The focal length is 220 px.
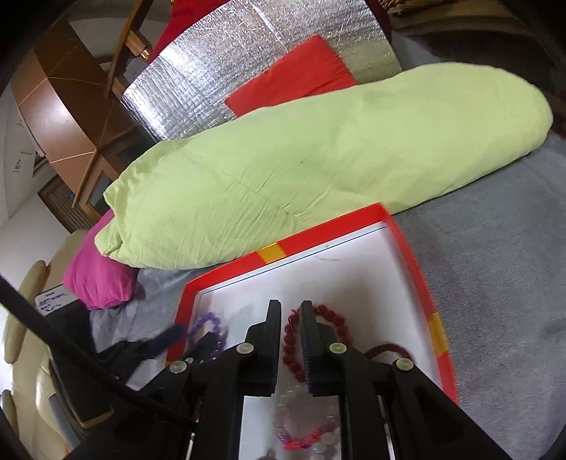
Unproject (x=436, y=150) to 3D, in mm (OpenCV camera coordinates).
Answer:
(141, -93, 153)

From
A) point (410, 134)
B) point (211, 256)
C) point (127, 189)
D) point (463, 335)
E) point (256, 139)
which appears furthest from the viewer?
point (127, 189)

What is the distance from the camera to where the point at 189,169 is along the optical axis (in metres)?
0.24

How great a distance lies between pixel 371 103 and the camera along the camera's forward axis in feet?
0.58

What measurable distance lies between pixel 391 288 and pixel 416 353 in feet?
0.18

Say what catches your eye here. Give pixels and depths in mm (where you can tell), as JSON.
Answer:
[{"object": "grey blanket", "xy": [495, 276]}, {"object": "red cloth", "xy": [293, 76], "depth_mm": 518}, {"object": "dark red bead bracelet", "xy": [339, 320]}, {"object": "silver foil sheet", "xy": [219, 59]}]

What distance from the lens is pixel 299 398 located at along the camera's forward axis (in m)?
0.13

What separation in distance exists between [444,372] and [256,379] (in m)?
0.11

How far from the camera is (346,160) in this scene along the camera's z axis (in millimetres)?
191

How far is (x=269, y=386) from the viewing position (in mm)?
64

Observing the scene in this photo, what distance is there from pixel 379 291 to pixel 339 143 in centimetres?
14.1

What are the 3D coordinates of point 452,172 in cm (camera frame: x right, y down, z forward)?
(16.2, -7.6, 15.7)

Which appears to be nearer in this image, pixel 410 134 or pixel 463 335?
pixel 463 335

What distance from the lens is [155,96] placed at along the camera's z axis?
23.04 inches

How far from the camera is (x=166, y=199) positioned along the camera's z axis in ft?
0.85

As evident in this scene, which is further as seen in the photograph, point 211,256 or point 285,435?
point 211,256

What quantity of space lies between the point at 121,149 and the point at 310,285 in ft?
3.07

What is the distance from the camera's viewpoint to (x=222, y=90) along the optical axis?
0.61 m
